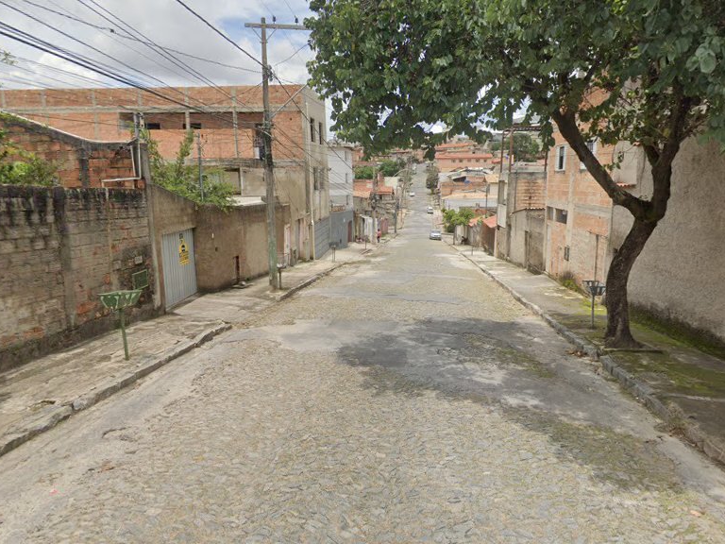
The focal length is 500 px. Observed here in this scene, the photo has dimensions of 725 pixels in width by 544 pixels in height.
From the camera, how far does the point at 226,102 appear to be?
30389 millimetres

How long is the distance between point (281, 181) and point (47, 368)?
1851cm

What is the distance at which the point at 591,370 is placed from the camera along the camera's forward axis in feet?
27.3

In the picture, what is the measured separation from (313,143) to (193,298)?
1733cm

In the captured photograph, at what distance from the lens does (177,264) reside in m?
13.3

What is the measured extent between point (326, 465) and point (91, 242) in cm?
715

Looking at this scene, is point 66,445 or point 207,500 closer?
point 207,500

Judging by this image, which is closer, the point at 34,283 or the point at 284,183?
the point at 34,283

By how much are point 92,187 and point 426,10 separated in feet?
25.1

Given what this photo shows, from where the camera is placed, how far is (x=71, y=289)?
9090 mm

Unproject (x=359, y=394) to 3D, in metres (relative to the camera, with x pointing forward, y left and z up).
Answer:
(6.90, 0.04, -1.69)

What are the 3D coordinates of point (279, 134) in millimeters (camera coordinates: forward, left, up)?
(27288, 4452, 7452)

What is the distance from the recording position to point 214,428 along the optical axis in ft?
19.2

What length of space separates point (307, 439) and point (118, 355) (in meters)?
4.76

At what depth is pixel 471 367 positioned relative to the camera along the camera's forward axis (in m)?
8.16

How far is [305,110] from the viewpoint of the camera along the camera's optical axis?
27580mm

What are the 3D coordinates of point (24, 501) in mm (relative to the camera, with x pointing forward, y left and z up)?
(4449, 2930, -1996)

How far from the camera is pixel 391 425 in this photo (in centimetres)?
585

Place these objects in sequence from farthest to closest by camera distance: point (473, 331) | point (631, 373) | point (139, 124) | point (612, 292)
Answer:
point (139, 124)
point (473, 331)
point (612, 292)
point (631, 373)

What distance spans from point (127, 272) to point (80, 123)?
82.4ft

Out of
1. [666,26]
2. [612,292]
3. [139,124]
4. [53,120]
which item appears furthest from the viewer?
[53,120]

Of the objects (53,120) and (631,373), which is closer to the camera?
(631,373)

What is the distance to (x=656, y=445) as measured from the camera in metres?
5.46
